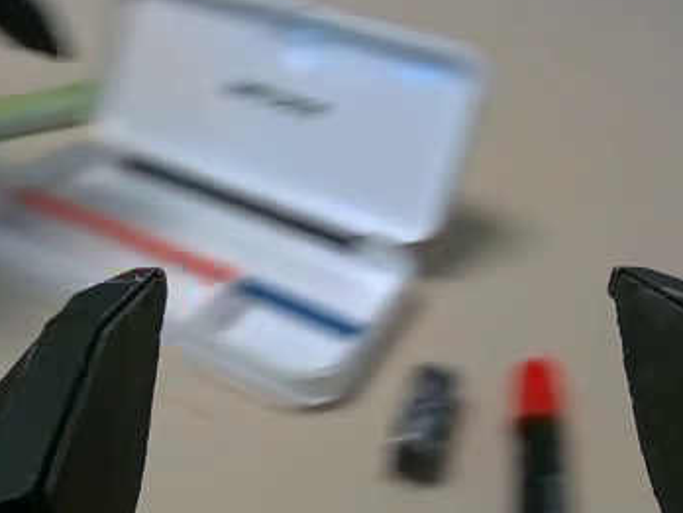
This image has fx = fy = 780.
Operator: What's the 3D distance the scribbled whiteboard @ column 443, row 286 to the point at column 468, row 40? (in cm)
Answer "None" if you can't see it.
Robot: None
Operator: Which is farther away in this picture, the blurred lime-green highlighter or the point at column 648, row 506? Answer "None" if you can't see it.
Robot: The blurred lime-green highlighter
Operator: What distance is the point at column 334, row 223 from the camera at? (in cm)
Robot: 34.5 cm
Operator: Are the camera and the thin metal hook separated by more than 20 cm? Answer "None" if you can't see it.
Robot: None
